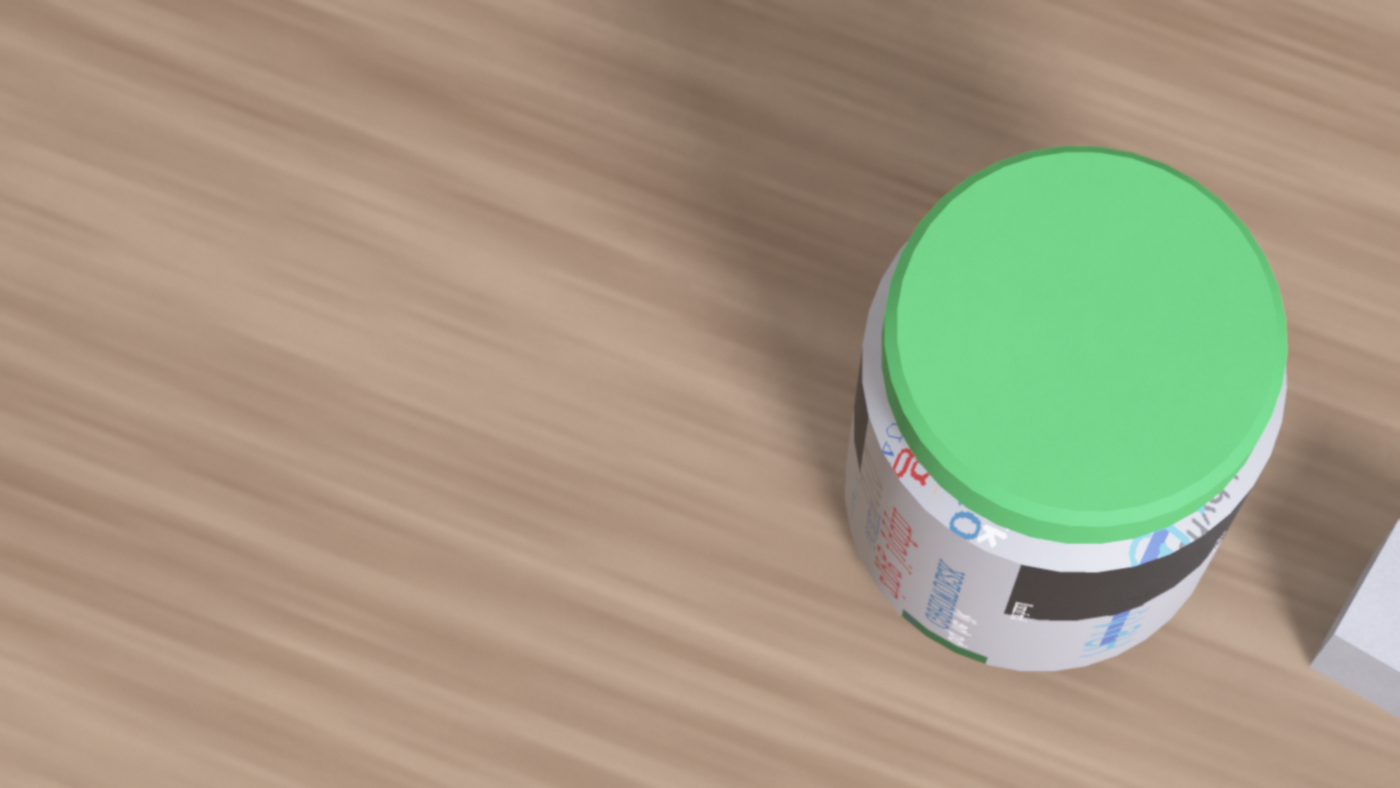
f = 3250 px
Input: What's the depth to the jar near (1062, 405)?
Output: Approximately 53.4 centimetres
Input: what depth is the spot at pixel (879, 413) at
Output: Approximately 55.3 centimetres
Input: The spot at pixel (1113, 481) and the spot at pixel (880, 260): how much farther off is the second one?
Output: Approximately 11.8 centimetres
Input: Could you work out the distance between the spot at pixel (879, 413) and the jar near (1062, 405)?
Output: Approximately 3.5 centimetres
